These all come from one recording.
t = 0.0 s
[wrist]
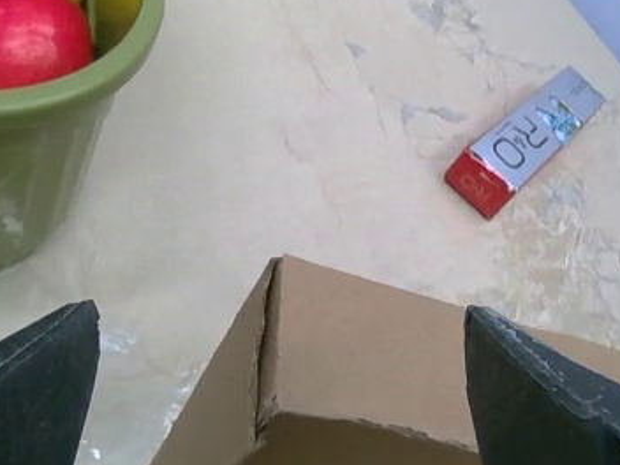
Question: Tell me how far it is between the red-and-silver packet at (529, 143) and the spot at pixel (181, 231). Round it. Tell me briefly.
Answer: Just about 28 centimetres.

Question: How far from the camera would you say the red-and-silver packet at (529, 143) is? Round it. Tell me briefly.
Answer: Around 52 centimetres.

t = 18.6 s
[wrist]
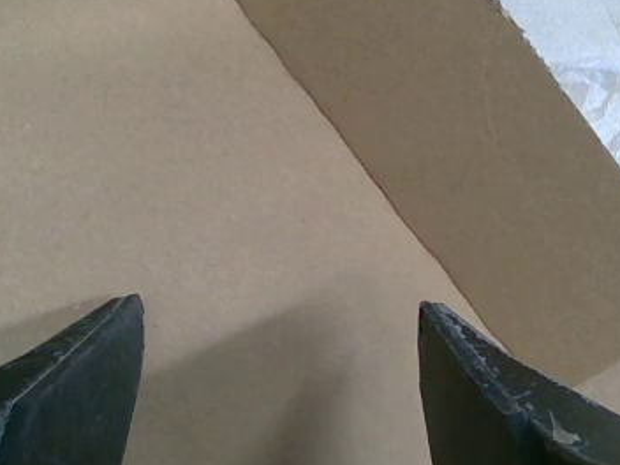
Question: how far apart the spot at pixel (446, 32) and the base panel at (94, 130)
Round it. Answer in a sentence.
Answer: The distance is about 9 centimetres.

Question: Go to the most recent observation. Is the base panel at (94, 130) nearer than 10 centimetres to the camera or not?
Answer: no

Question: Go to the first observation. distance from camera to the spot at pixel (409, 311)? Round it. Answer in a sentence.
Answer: I'd estimate 22 centimetres.

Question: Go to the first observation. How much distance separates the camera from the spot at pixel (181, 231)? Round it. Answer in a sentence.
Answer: It's about 42 centimetres away.

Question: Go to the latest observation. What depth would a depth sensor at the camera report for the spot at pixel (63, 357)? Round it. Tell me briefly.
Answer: Roughly 11 centimetres.

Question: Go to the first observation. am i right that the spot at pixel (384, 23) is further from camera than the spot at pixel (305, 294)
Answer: yes

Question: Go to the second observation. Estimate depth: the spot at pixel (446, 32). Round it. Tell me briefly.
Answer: Close to 16 centimetres.

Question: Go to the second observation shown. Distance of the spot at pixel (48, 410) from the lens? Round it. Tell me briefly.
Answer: Roughly 10 centimetres.

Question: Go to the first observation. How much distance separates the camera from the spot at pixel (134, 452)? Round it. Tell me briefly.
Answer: Roughly 34 centimetres.

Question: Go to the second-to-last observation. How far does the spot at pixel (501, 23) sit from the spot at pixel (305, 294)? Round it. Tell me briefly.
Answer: Roughly 56 centimetres in a straight line.

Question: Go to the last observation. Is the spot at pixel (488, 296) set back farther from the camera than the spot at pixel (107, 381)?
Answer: yes

